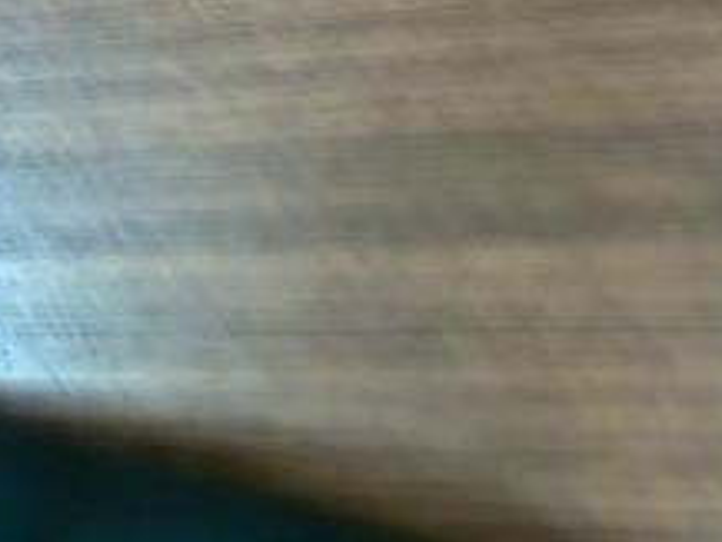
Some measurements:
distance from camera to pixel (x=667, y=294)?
Pixel (x=667, y=294) sits about 116 mm away.
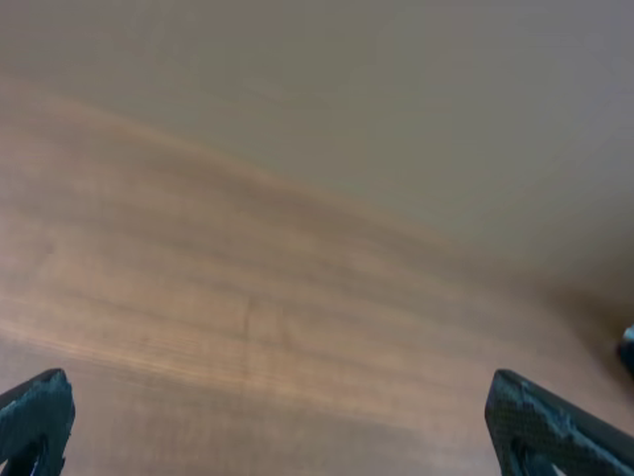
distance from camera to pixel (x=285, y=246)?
Pixel (x=285, y=246) sits about 475 mm away.
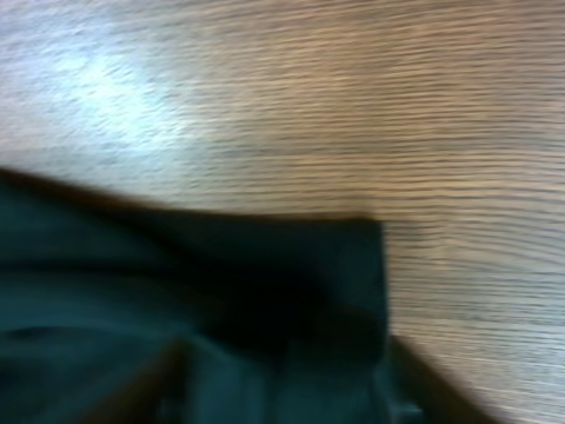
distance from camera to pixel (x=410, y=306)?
Pixel (x=410, y=306) sits about 166 mm away.
